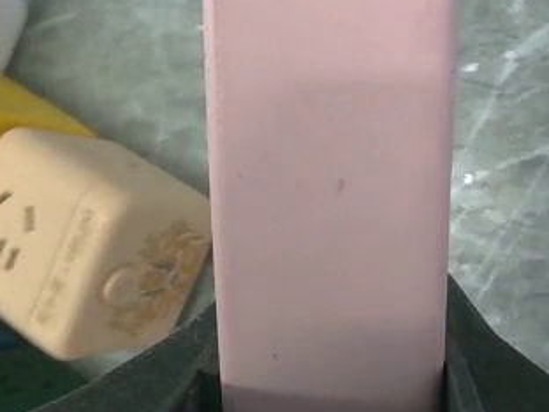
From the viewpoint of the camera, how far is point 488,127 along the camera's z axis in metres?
0.24

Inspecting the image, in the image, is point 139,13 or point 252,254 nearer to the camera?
point 252,254

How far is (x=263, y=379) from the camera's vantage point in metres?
0.09

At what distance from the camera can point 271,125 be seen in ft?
0.28

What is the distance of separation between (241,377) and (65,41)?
253mm

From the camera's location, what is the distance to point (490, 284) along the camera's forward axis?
24.2 centimetres

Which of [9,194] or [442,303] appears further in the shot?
[9,194]

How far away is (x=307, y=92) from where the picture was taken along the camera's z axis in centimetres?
8.5

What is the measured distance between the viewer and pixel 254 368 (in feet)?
0.31

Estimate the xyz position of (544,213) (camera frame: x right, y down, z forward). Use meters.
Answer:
(0.086, 0.003, 0.235)

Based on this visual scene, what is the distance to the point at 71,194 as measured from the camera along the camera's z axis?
0.787 feet

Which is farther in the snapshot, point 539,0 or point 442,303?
point 539,0

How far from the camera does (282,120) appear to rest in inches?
3.40

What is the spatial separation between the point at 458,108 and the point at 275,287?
0.569ft

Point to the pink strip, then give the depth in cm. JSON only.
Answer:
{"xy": [329, 69], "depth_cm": 8.4}

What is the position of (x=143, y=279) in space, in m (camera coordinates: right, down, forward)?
(-0.041, 0.023, 0.251)

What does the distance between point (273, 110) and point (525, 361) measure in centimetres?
4.4

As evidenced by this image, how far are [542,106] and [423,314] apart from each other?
167 mm
